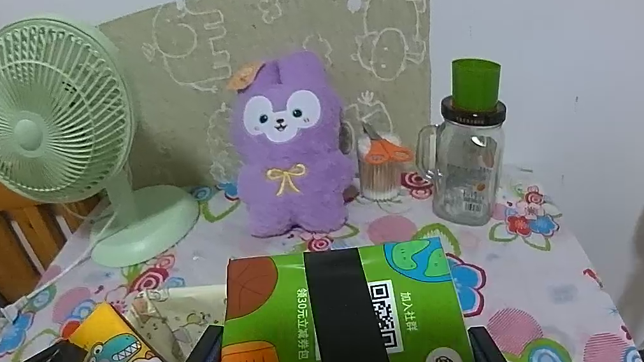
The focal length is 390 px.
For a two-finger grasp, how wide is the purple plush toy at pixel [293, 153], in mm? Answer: Roughly 124 millimeters.
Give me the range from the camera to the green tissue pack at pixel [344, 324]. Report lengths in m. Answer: Roughly 0.107 meters.
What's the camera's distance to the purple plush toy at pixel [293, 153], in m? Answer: Roughly 0.427 meters.
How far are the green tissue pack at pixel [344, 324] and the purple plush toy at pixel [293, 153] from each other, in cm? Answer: Roughly 34.5 centimeters.
